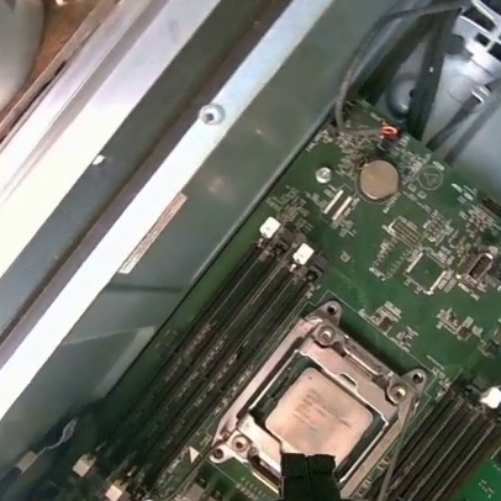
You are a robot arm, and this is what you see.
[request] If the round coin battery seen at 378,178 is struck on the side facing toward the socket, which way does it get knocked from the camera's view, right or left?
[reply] right
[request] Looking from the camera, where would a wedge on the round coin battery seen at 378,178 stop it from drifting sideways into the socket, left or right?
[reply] left
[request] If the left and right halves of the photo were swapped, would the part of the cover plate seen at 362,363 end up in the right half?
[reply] no
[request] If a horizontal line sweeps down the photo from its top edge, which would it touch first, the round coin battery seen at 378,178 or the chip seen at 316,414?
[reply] the round coin battery
